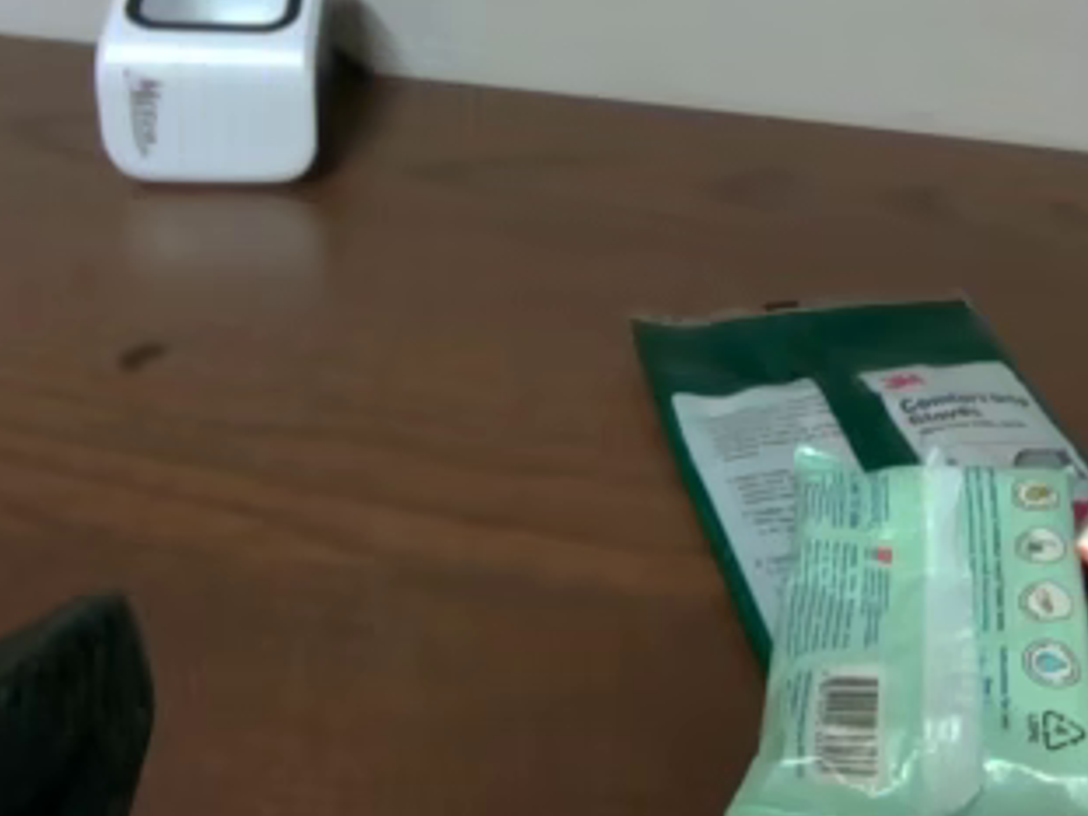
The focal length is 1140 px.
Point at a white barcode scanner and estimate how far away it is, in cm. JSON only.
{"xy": [208, 47], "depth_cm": 47.0}
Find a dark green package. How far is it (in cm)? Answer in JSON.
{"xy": [876, 383], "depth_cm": 39.7}
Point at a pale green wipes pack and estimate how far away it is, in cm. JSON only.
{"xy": [932, 751], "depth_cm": 24.2}
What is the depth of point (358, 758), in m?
0.267
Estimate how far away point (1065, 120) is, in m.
0.613
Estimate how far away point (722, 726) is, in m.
0.285
